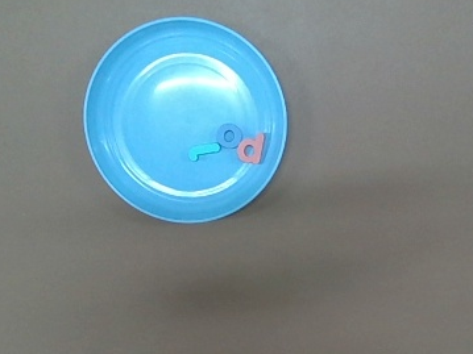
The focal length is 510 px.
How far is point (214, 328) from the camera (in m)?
0.579
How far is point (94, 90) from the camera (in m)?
0.493
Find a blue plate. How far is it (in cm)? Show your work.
Position in the image: (142, 162)
Opposite edges: (185, 17), (185, 223)
Apparent size = 223 - 17 = 206 px
Real size: about 19.9 cm
Depth = focal length * real size / apparent size = 510 * 19.9 / 206 = 49.3 cm
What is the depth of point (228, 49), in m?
0.496
